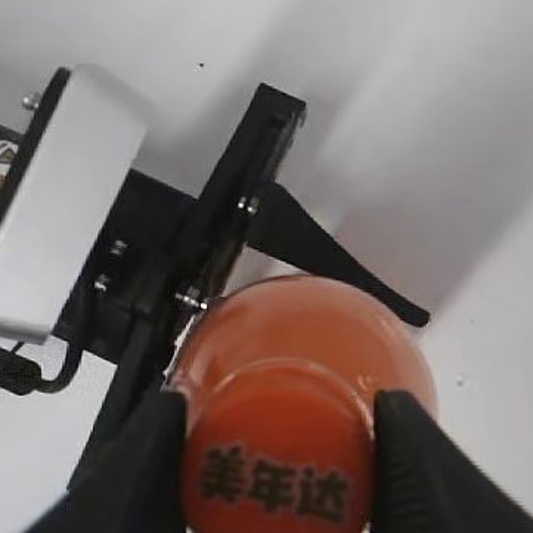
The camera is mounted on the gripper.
Could you estimate how far the orange cap @ (275, 470) is from the fingertips of the gripper?
19 mm
